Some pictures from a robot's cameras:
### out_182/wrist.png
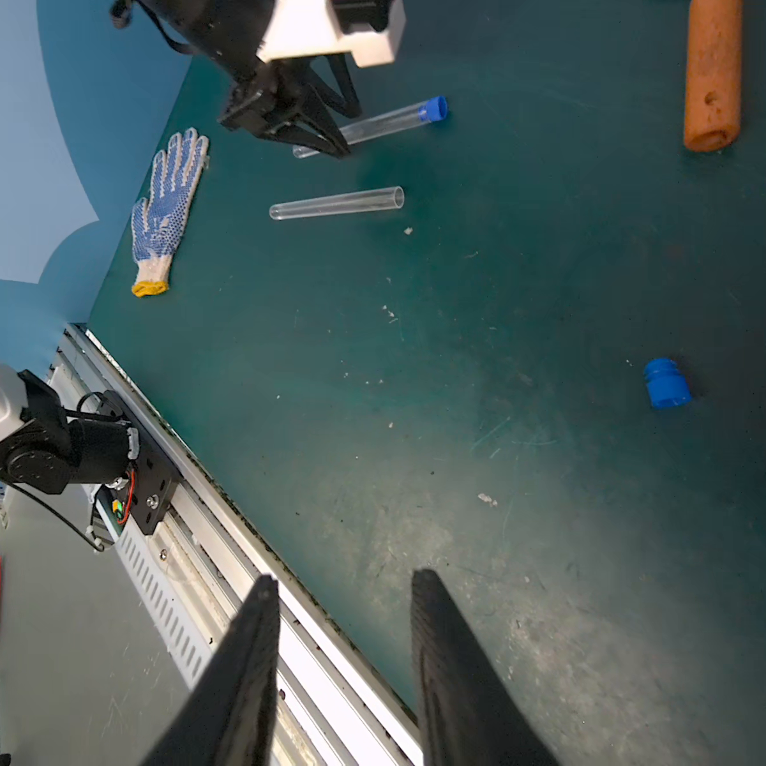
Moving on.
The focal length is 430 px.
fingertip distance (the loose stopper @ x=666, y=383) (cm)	20
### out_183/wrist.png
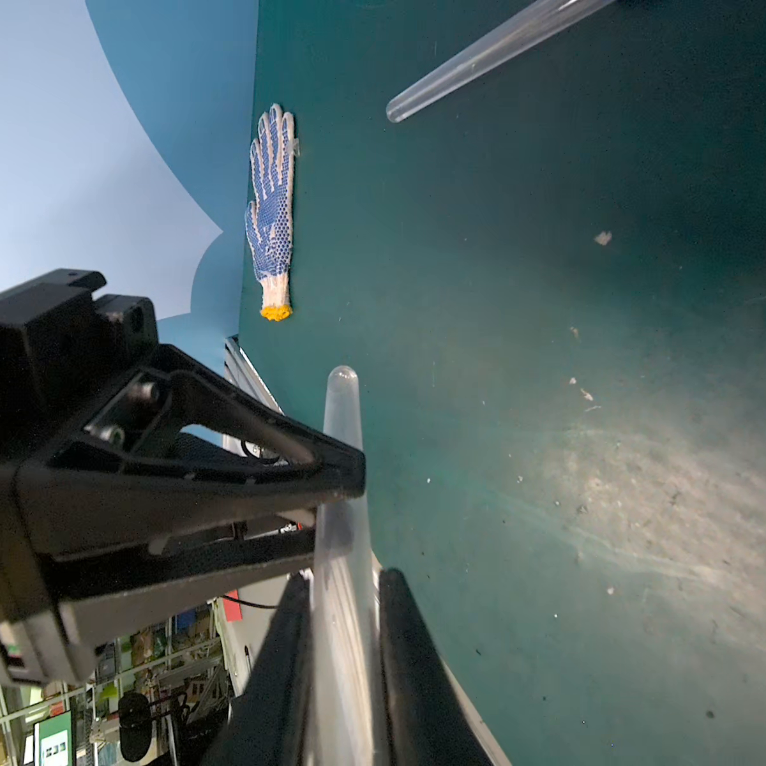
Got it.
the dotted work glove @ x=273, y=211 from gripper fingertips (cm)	42
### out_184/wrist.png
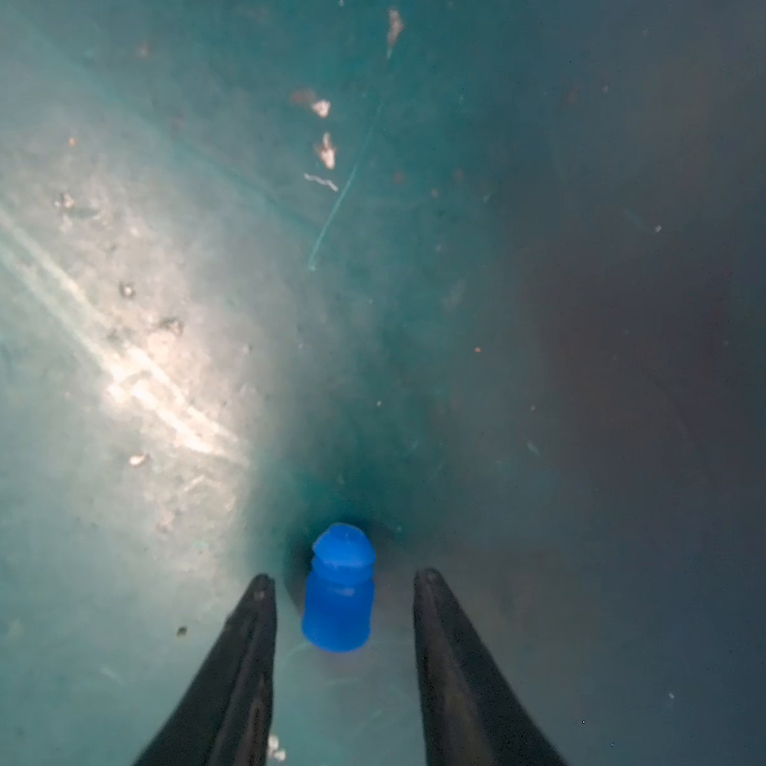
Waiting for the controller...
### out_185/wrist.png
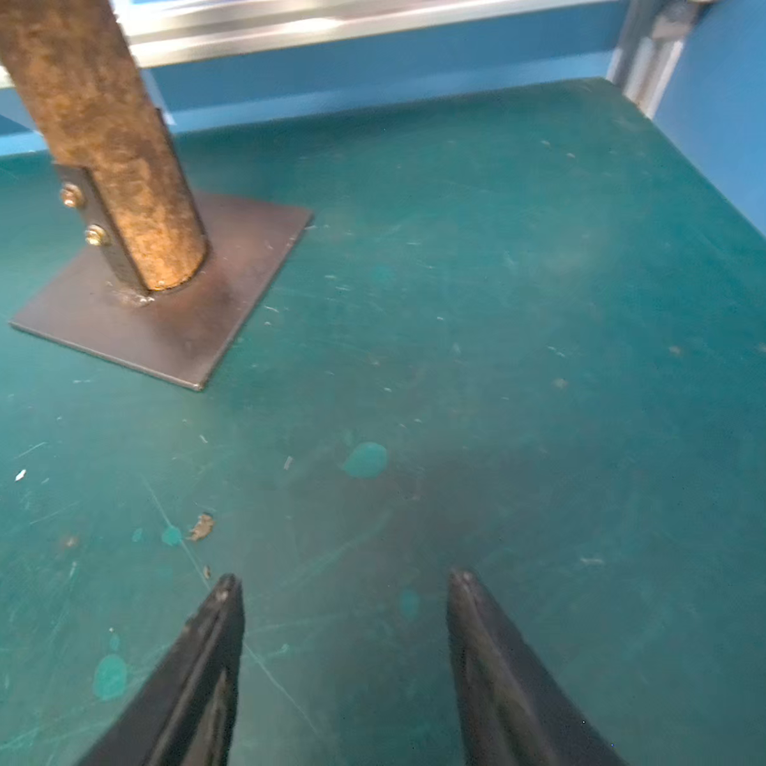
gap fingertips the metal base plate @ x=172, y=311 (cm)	20
